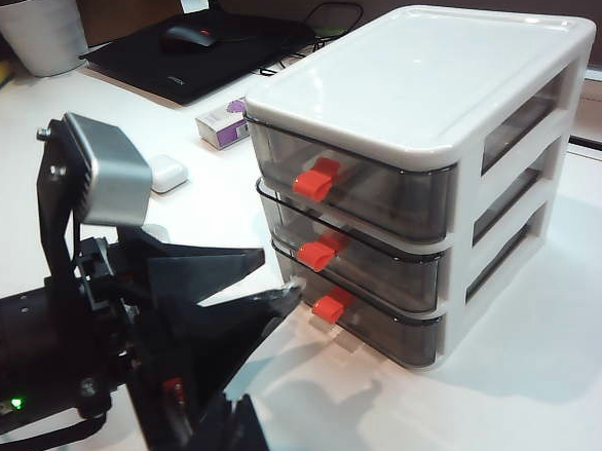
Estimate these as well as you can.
1. Measure the sideways offset of the drawer located at (x=418, y=183) from the jaws.
A. left 68mm
B. right 68mm
B
2. Estimate how much forward motion is left before the fingertips draw level with the drawer located at (x=418, y=183).
A. 238mm
B. 125mm
B
